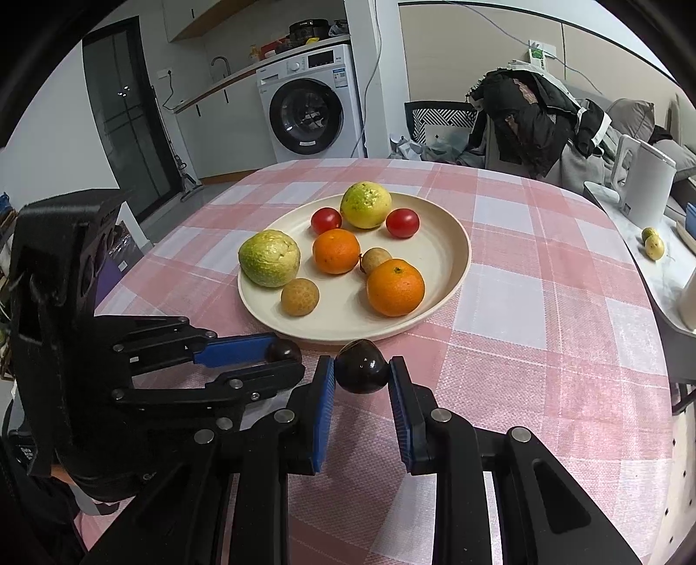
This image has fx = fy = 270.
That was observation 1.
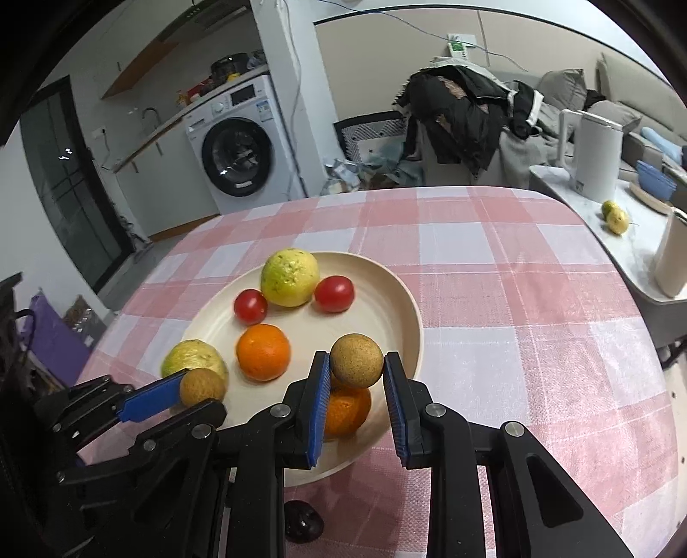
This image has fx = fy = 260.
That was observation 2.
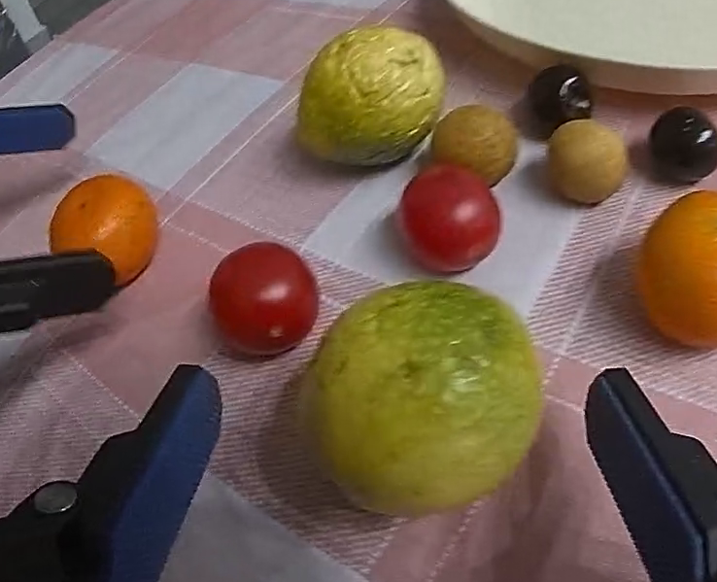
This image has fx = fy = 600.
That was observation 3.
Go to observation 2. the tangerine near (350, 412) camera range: 13.3 cm
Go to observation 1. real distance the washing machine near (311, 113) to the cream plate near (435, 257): 167.8 cm
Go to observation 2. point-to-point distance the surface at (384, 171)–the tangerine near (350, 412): 174.9 cm
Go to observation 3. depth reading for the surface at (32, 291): 13.4 cm
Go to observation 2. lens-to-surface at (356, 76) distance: 133.9 cm
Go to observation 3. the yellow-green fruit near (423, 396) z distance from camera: 11.1 cm
